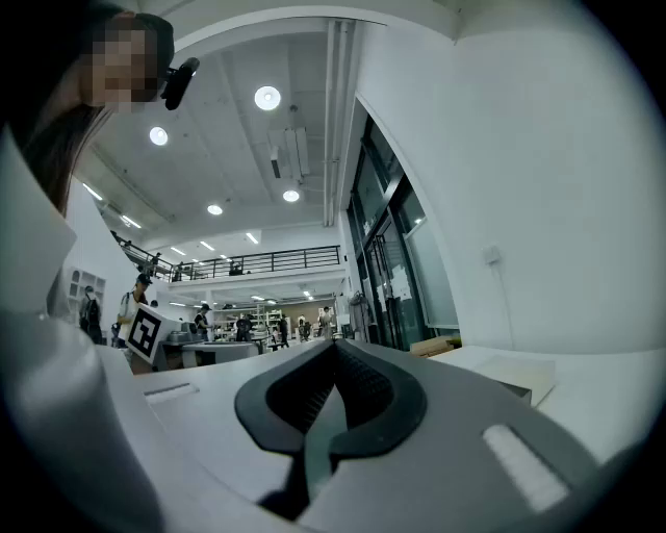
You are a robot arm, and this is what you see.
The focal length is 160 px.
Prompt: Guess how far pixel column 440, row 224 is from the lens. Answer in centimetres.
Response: 101.9 centimetres

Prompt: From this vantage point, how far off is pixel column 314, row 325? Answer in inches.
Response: 198.9 inches

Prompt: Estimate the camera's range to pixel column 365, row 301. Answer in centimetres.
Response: 363.3 centimetres

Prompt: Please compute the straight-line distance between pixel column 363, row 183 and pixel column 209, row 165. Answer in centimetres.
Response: 485.3 centimetres

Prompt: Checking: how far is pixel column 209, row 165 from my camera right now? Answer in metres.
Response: 3.708 metres

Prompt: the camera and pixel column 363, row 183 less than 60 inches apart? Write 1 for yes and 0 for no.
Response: 0

